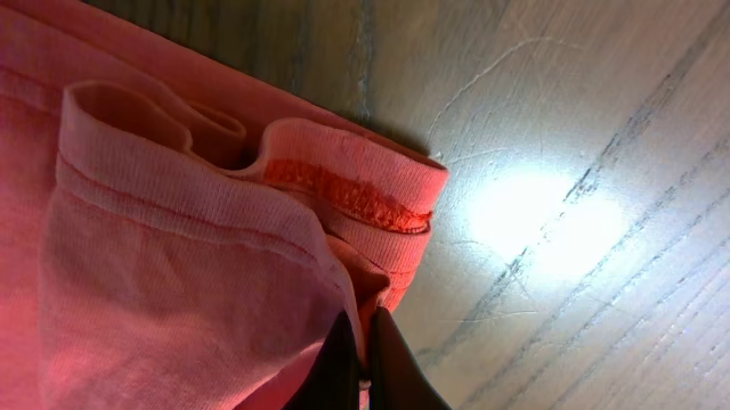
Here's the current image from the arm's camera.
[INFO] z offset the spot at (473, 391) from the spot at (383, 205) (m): 0.035
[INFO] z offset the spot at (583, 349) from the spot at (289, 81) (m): 0.036
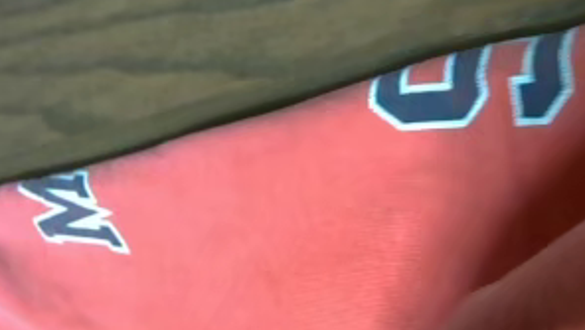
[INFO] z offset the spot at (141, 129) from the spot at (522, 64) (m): 0.090
